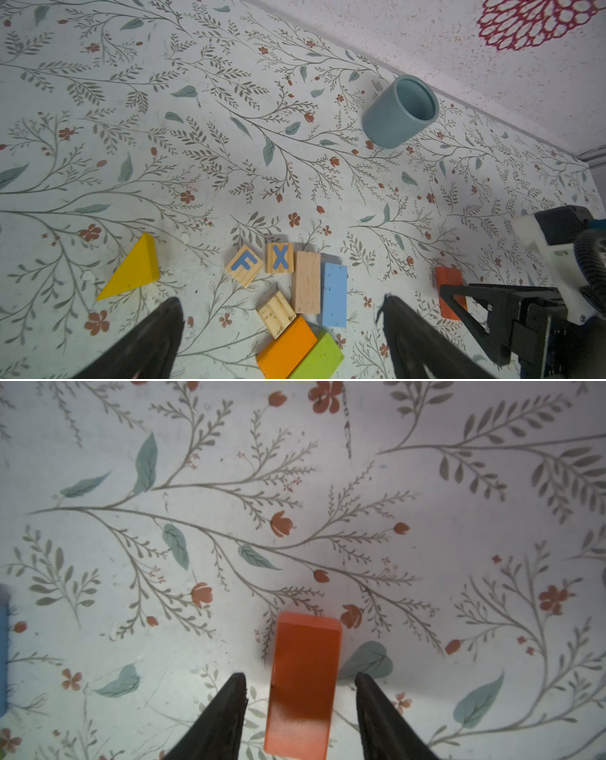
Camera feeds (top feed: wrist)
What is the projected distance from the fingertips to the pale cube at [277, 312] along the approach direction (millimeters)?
~80 mm
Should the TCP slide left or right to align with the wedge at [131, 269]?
left
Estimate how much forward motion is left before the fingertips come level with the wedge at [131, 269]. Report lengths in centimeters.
~7.3 cm
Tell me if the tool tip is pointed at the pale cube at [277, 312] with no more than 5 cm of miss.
no
